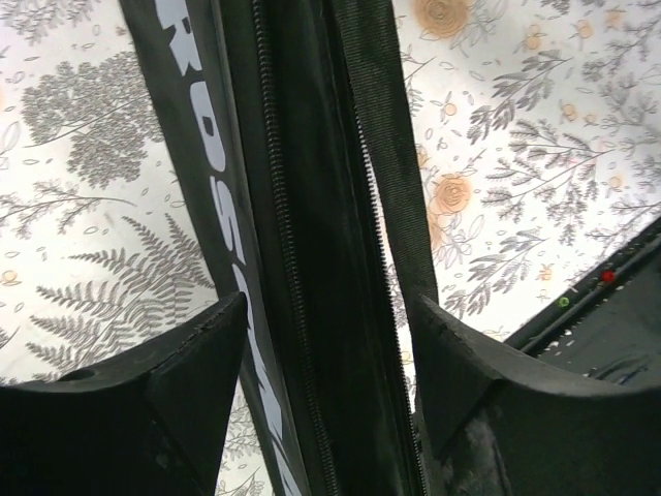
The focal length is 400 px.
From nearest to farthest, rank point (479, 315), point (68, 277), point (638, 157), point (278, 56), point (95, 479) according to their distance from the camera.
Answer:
point (95, 479) < point (278, 56) < point (68, 277) < point (479, 315) < point (638, 157)

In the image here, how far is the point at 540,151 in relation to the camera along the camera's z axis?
0.31 metres

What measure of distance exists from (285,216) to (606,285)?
0.31 m

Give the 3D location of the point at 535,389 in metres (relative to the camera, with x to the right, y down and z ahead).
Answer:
(0.032, 0.022, 0.064)

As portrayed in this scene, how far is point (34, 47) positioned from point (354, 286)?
28.8 centimetres

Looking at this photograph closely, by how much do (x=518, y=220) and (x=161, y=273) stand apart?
26.5 centimetres

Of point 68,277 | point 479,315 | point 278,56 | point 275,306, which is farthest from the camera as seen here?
point 479,315

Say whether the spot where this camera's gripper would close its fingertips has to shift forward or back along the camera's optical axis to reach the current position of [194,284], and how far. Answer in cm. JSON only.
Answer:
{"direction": "forward", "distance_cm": 12.7}

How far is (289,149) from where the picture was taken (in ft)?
0.41

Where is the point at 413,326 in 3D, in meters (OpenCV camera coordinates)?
(0.029, 0.026, 0.143)

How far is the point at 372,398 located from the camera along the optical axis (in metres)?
0.14

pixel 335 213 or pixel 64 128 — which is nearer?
pixel 335 213

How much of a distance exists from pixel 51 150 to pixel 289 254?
9.12 inches

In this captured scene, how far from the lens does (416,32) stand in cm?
30.1

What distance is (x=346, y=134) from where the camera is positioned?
0.406 feet

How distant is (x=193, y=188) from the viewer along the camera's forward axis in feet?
0.88

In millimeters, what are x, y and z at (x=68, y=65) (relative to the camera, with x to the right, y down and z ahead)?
(-178, -126, 269)

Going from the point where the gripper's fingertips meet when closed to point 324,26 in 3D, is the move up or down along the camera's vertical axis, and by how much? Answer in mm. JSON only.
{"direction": "up", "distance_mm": 85}

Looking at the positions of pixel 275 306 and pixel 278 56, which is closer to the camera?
pixel 278 56

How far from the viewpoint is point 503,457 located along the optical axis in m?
0.07

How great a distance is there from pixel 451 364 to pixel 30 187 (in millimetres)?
292

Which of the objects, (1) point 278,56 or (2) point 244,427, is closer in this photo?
(1) point 278,56

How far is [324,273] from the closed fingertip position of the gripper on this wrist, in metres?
0.02

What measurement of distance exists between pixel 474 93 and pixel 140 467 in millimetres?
319

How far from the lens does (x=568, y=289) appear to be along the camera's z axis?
31.3 cm

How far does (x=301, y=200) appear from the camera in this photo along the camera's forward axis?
0.13 meters

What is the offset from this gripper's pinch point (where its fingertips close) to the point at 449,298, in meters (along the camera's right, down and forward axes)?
(0.090, 0.015, 0.150)
